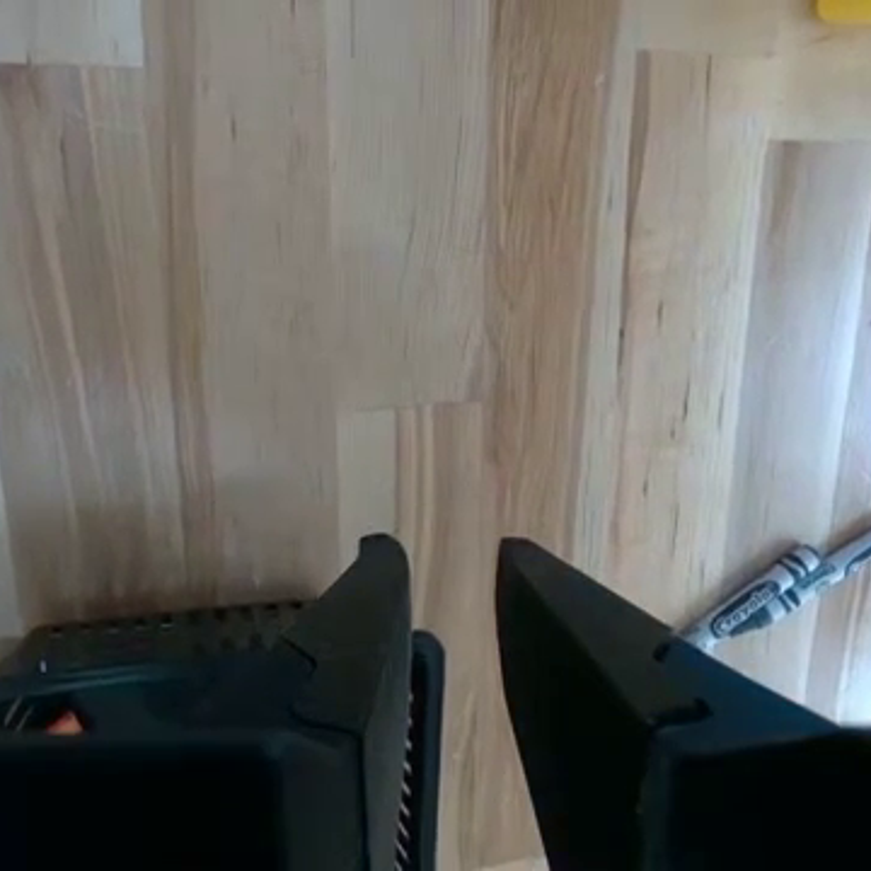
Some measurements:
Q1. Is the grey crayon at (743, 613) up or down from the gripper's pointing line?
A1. Down

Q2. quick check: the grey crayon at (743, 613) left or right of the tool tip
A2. Right

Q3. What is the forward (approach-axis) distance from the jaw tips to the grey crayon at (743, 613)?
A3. About 13.7 cm

